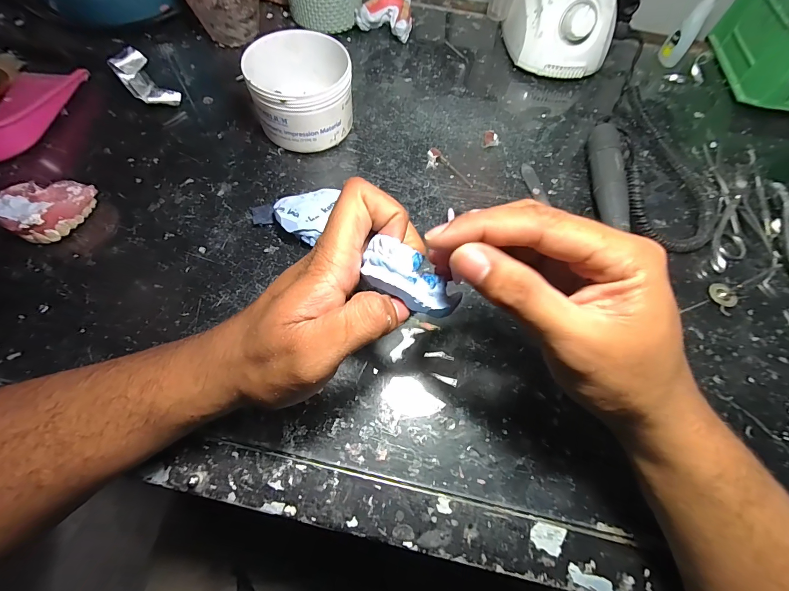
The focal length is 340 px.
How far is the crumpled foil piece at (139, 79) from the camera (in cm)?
33.9
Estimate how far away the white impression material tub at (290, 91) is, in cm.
31.6
